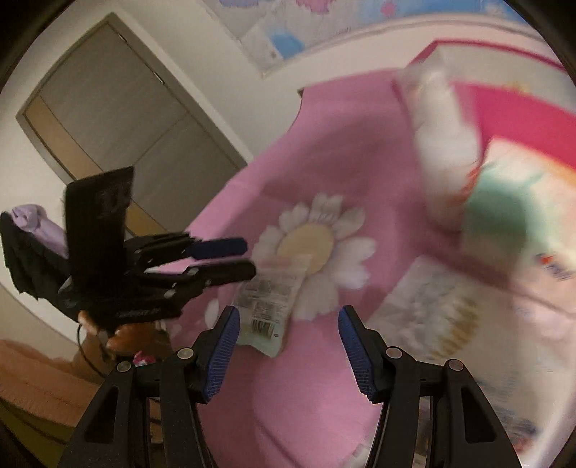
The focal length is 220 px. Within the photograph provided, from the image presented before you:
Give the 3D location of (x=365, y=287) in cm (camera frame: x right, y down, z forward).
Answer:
(5.4, 2.5, 15.1)

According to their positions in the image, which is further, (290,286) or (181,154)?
(181,154)

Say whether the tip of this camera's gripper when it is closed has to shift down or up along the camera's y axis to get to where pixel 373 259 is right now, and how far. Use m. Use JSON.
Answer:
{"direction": "up", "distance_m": 0.031}

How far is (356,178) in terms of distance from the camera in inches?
8.84

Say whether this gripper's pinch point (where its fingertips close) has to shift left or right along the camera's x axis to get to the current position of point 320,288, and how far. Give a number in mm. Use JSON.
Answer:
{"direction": "right", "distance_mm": 23}

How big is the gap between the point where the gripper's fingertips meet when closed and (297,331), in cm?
3.9

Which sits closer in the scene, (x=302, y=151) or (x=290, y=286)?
(x=290, y=286)

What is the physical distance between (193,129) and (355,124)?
1.106 m

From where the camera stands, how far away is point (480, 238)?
85 millimetres

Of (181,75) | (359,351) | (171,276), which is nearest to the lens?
(359,351)

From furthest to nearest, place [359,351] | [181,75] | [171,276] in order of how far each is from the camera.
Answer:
[181,75] → [171,276] → [359,351]

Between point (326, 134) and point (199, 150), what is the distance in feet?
3.471

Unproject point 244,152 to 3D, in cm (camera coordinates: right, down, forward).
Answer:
(-27.2, -61.0, 124.3)

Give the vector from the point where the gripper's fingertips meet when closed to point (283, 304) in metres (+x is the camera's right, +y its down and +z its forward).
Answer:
(-0.006, 0.007, 0.053)

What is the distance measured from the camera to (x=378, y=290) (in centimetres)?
14.4

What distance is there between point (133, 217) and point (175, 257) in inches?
47.74

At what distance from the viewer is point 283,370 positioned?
0.146 metres

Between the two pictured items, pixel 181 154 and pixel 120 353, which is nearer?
pixel 120 353

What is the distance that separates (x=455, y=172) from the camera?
9.6 cm

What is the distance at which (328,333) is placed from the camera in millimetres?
146

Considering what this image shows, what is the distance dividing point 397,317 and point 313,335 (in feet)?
0.198

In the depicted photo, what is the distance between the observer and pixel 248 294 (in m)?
0.212

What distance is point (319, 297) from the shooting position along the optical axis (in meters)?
0.167

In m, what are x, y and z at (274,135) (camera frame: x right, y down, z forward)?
(-0.062, -0.491, 0.842)

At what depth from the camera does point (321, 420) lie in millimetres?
110

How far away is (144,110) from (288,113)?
0.898 meters

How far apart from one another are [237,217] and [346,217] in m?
0.174
